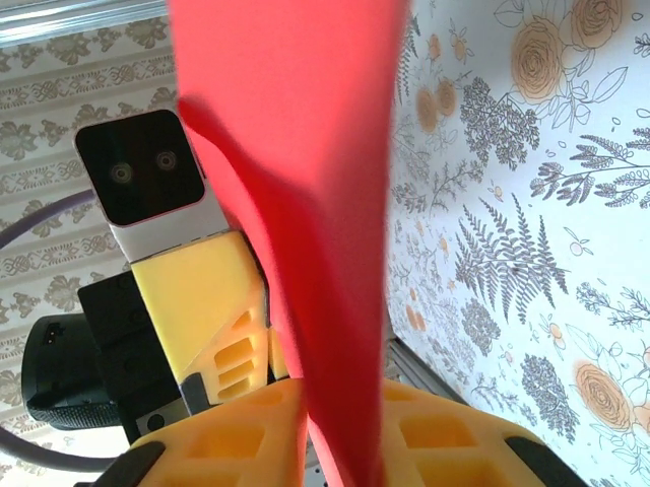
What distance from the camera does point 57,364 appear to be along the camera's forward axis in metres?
0.197

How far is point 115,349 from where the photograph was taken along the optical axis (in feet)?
0.486

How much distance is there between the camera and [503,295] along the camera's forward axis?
1.021ft

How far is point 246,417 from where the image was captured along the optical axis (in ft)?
0.230

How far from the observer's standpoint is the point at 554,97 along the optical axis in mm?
204

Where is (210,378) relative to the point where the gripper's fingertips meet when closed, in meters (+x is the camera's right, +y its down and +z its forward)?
(-0.033, 0.001, 0.013)

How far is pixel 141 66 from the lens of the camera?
71.6 centimetres

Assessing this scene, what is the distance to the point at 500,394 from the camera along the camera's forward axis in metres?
0.365

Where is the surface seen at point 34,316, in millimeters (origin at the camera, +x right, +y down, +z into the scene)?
(-541, 134, 721)

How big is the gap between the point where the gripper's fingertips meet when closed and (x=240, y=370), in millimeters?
33

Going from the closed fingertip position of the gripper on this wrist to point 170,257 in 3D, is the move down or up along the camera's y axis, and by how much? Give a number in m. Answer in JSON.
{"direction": "up", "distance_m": 0.032}

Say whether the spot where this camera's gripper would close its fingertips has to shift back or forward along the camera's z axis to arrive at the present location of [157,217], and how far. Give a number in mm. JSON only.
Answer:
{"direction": "forward", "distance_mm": 73}

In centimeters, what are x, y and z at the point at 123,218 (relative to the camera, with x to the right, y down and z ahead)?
(-8.4, -1.0, 16.2)

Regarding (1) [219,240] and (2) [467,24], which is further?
(2) [467,24]

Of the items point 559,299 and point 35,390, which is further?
point 559,299

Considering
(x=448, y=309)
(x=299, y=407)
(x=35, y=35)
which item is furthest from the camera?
(x=35, y=35)

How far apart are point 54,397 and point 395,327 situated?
589 mm

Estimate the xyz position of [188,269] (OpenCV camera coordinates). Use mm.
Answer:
(-34, 6, 96)

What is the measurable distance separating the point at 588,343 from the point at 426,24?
10.10 inches

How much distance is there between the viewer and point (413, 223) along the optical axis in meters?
0.469

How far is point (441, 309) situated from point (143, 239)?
369mm

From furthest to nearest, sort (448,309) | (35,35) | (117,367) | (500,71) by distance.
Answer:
(35,35) > (448,309) > (500,71) > (117,367)

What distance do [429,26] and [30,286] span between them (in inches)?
30.96

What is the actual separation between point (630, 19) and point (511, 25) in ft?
0.244

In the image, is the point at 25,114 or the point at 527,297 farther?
the point at 25,114

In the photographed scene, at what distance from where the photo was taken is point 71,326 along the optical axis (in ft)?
0.687

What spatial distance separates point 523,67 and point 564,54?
30mm
